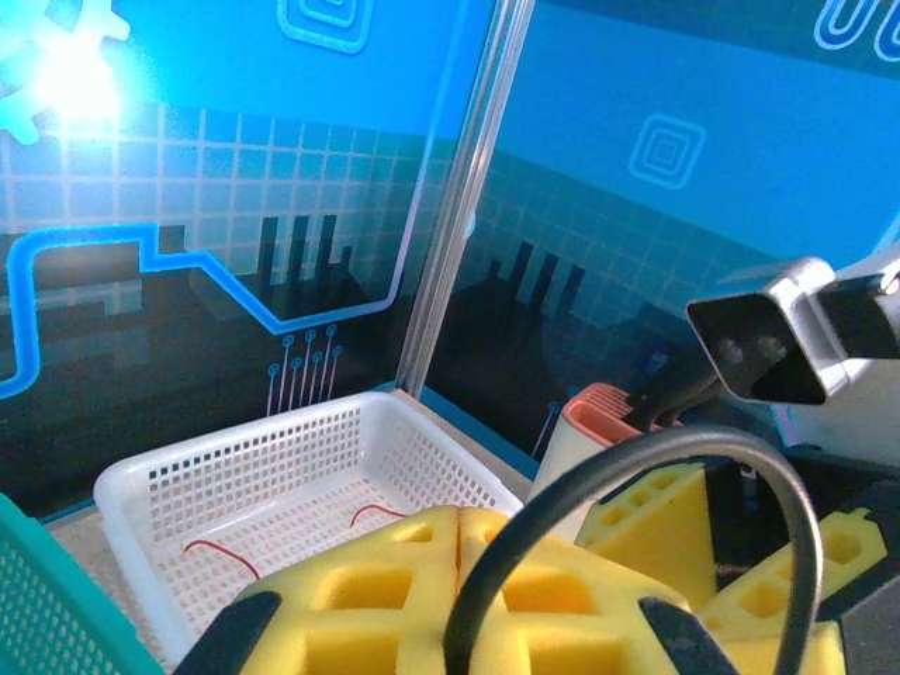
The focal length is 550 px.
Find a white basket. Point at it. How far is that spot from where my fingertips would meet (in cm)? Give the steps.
Where the fingertips would meet: at (457, 537), depth ≈ 9.3 cm
White basket: at (253, 443), depth ≈ 58.1 cm
Forward = object depth - fingertip depth = 58.1 - 9.3 = 48.8 cm
Right of the fingertips ≈ -21.0 cm
Down from the fingertips ≈ 7.9 cm
Total distance = √(forward² + right² + down²) = √(48.8² + (-21.0)² + 7.9²) = 53.7 cm
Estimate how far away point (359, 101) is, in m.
0.620
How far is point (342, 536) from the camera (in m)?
0.608
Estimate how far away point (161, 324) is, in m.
0.559
